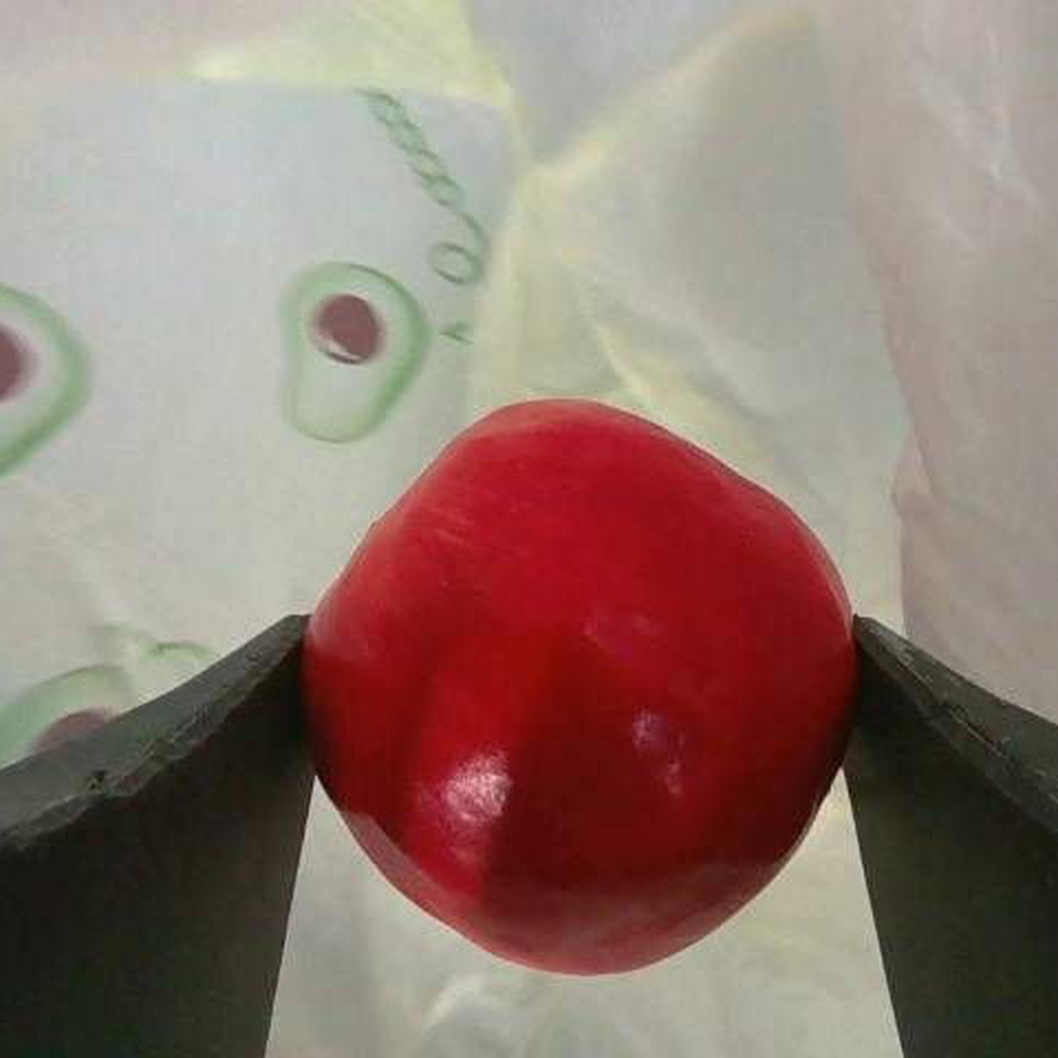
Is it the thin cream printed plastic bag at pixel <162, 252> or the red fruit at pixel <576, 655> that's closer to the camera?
The red fruit
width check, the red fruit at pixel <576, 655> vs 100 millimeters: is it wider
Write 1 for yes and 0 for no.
0
